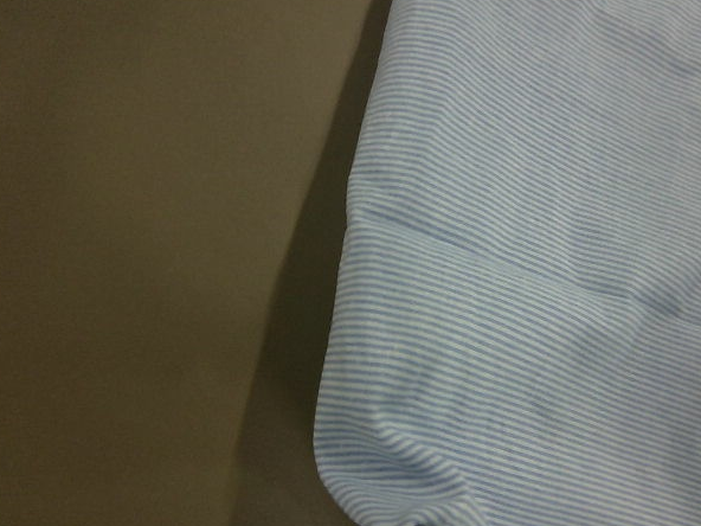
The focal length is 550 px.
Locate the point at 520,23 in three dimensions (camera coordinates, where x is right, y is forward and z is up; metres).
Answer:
(0.070, 0.226, 0.099)

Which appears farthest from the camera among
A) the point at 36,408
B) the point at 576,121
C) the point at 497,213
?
the point at 576,121

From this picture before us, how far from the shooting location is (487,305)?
19.1 centimetres

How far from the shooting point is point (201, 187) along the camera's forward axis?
0.199 m

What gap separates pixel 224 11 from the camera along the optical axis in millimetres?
209

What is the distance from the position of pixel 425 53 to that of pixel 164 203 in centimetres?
11.0

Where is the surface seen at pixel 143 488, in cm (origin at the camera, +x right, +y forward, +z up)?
(-6.8, 18.2, -7.5)

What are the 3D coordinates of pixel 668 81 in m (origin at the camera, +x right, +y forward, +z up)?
(0.141, 0.242, 0.081)

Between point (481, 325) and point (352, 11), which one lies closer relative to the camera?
point (481, 325)

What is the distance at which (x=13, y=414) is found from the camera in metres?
0.178

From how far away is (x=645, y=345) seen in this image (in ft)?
0.713

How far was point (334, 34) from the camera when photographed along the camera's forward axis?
0.217 metres

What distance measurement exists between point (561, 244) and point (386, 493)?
115mm

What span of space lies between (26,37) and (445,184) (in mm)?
154

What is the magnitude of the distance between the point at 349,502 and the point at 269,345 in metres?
0.060

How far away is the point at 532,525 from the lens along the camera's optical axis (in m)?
0.190

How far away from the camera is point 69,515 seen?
0.177 meters

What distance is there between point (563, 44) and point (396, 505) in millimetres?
194

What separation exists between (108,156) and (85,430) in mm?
93

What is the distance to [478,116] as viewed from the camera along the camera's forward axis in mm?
209

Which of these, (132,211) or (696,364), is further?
(696,364)

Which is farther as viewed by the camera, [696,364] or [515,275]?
[696,364]

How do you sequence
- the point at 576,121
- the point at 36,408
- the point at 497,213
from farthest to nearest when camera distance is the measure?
the point at 576,121 > the point at 497,213 > the point at 36,408
